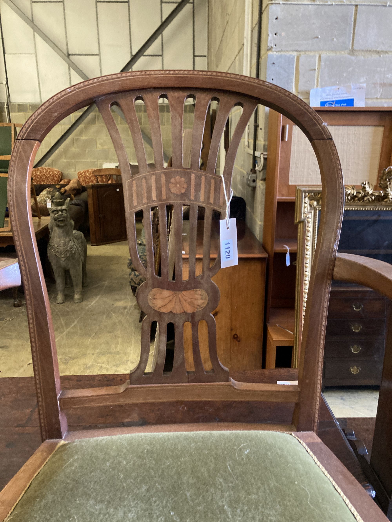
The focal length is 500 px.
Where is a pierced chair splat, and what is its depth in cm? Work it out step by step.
Location: (174, 197)
Edges: (174, 88), (178, 381)
Apparent size = √((178 - 174)² + (381 - 88)²) = 293 px
Real size ≈ 38.7 cm
Distance from the camera = focal length × real size / apparent size = 500 × 38.7 / 293 = 66.0 cm
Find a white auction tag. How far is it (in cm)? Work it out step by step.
Location: (228, 243)
Edges: (229, 219), (229, 265)
Apparent size = 265 - 219 = 46 px
Real size ≈ 6.4 cm
Distance from the camera = focal length × real size / apparent size = 500 × 6.4 / 46 = 69.6 cm
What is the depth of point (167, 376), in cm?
69.5
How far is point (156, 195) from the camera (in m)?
0.662
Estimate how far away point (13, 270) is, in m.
0.619
